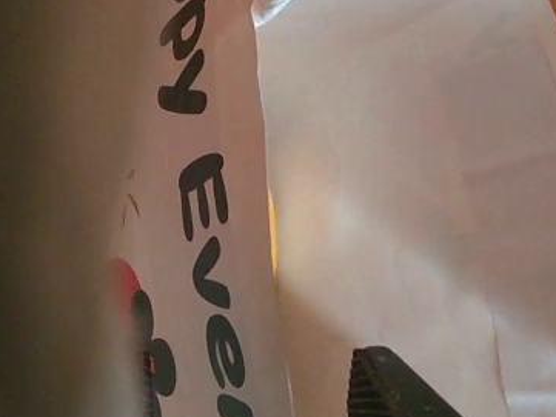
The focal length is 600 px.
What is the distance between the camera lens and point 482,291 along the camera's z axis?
217mm

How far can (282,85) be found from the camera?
0.242m

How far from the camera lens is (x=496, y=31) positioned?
0.200 m

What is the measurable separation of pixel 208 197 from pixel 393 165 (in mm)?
150

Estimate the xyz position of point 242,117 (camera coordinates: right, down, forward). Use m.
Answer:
(-0.006, -0.014, 0.094)

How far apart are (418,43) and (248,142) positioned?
0.474 ft

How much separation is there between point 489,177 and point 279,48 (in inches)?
3.47

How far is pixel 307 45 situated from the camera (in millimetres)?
221

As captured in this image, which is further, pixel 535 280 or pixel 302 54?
pixel 302 54

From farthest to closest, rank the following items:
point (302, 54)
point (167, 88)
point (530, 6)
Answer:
point (302, 54)
point (530, 6)
point (167, 88)

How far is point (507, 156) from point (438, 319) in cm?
6.4

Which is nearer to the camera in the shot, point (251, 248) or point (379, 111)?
point (251, 248)

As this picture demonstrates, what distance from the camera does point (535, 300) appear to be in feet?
0.672

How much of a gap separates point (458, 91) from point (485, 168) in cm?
2.9

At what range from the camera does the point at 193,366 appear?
108 mm

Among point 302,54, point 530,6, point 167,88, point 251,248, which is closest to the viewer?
point 251,248

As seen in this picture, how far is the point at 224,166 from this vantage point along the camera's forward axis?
0.096 meters

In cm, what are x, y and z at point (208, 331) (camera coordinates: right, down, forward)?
(-1.2, 2.1, 10.2)

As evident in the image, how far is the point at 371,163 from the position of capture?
0.242m

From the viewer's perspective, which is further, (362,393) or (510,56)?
(510,56)

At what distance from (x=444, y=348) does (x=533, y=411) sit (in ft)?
0.113

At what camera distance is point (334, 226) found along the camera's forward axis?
0.253 metres

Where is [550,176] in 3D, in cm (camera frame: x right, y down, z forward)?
(8.8, -1.1, 19.9)
